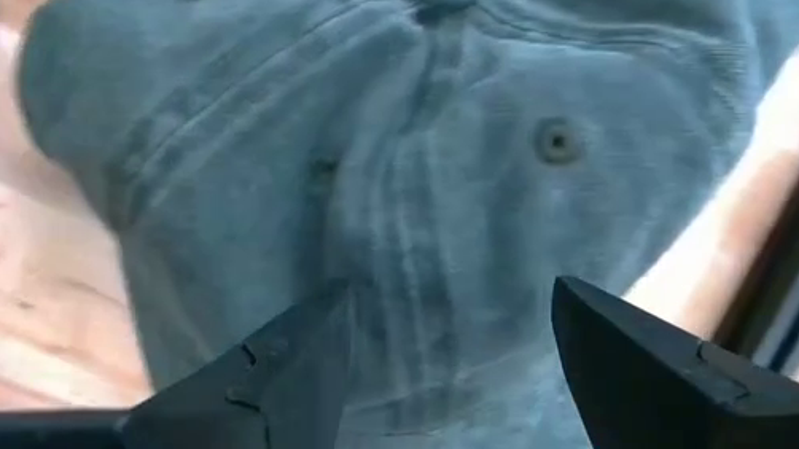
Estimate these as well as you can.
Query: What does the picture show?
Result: A blurry close-up of a blue-grey fabric cap on a light wooden surface, with two black gripper fingers in front of it.
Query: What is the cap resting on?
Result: The cap is on a light wooden surface.
Query: For alignment with the grey-green cap at (x=419, y=128), how should the TCP move sideways and vertically in the tool frame in inches?
Result: 0.3 left; 1.2 up
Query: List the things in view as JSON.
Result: ["blue-grey fabric cap", "light wooden surface", "black gripper fingers", "dark object at the right edge"]
